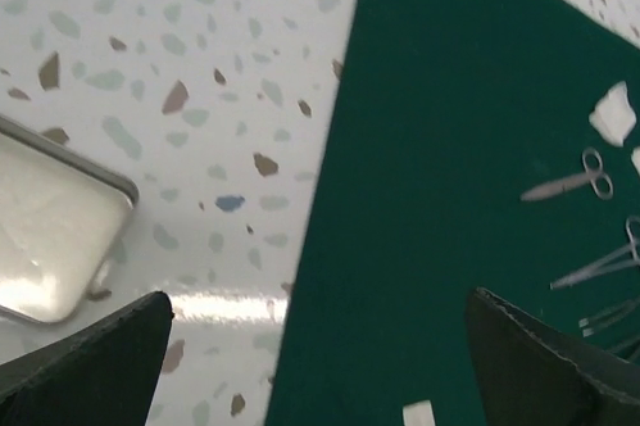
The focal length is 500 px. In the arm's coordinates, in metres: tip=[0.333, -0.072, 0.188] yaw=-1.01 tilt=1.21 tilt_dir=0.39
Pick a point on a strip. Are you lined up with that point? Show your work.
Strip: at (418, 415)
Spot straight below the gripper: (206, 340)
Offset right in the picture ≈ 0.147 m
Offset up in the picture ≈ -0.045 m
Picture right, in the arm's axes = (cos(yaw), sin(yaw)) = (cos(-1.01), sin(-1.01)) = (0.532, -0.847)
Picture up, in the arm's axes = (-sin(yaw), cos(yaw)) = (0.847, 0.532)
Move = offset right * picture right + offset up * picture up = 0.147 * (0.532, -0.847) + (-0.045) * (0.847, 0.532) = (0.040, -0.148) m
New position = tip + move = (0.333, -0.072) + (0.040, -0.148) = (0.373, -0.220) m
Distance to move = sqrt(0.040^2 + (-0.148)^2) = 0.153 m
Lined up (within 0.02 m)? 0.153 >= 0.02, so no
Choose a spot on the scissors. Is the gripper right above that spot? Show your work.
Scissors: at (591, 173)
Spot straight below the gripper: (206, 340)
Offset right in the picture ≈ 0.362 m
Offset up in the picture ≈ 0.174 m
Picture right, in the arm's axes = (cos(yaw), sin(yaw)) = (cos(-1.01), sin(-1.01)) = (0.532, -0.847)
Picture up, in the arm's axes = (-sin(yaw), cos(yaw)) = (0.847, 0.532)
Move = offset right * picture right + offset up * picture up = 0.362 * (0.532, -0.847) + 0.174 * (0.847, 0.532) = (0.340, -0.214) m
New position = tip + move = (0.333, -0.072) + (0.340, -0.214) = (0.673, -0.286) m
Distance to move = sqrt(0.340^2 + (-0.214)^2) = 0.402 m
Lined up (within 0.02 m)? 0.402 >= 0.02, so no
